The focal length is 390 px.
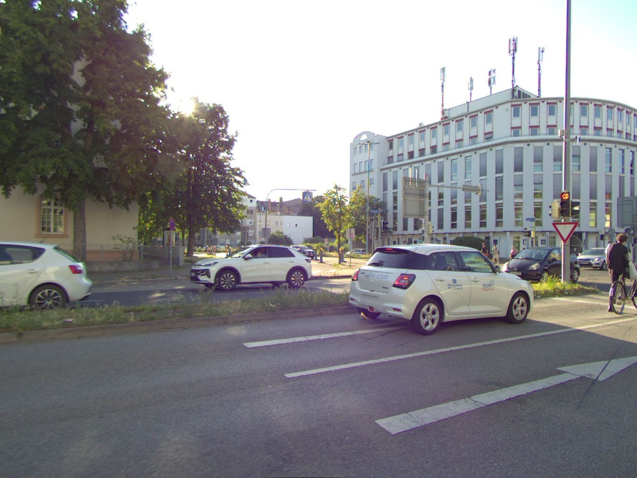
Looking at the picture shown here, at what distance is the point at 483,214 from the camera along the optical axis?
59661mm

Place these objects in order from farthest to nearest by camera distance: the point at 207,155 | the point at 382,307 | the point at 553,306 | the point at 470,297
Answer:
the point at 207,155
the point at 553,306
the point at 470,297
the point at 382,307

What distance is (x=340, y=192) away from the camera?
5443cm

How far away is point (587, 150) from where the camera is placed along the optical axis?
53.6 metres

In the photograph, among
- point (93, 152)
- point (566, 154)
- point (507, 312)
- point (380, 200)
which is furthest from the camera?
point (380, 200)

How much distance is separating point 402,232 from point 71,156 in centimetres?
5944

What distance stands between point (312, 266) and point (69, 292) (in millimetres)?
8449

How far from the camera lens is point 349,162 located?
78711mm

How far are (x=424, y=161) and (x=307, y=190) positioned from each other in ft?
131

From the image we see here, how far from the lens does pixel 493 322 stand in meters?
7.64

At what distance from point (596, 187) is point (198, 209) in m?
52.3

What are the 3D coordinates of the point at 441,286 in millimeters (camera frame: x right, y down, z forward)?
(2112, 782, 6769)

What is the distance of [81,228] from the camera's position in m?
19.9

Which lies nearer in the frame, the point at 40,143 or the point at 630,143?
the point at 40,143

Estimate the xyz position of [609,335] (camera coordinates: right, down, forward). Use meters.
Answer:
(4.77, 1.52, 6.54)

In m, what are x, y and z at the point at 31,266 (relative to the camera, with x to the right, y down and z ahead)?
(-5.52, 0.51, 7.41)

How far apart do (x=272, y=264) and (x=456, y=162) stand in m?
53.6

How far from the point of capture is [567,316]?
8284 mm

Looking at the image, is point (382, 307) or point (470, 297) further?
point (470, 297)

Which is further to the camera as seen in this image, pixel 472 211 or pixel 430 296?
pixel 472 211

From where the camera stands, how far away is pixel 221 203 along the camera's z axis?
40.2 meters

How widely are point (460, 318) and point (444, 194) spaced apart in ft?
189

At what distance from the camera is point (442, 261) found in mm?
7292
